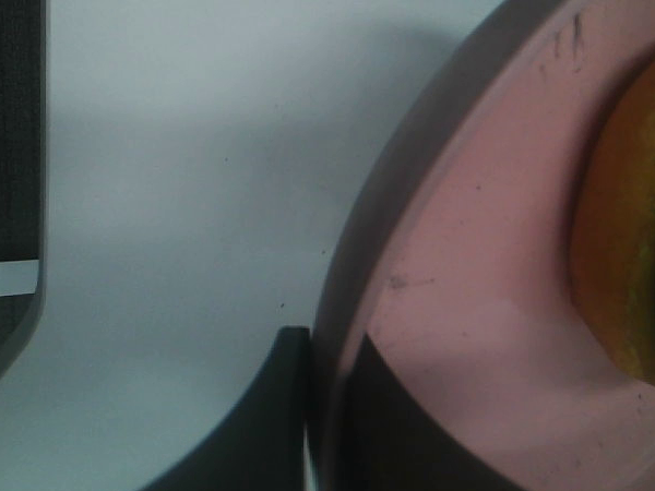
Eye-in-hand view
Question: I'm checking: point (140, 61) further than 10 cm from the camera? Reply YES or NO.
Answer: YES.

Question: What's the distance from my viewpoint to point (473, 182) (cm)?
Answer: 11.3 cm.

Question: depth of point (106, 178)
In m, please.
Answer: 0.205 m.

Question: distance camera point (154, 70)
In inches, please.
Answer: 7.8 in.

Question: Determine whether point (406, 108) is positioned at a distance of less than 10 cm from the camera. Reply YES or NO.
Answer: NO.

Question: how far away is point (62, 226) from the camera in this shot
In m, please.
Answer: 0.203 m.

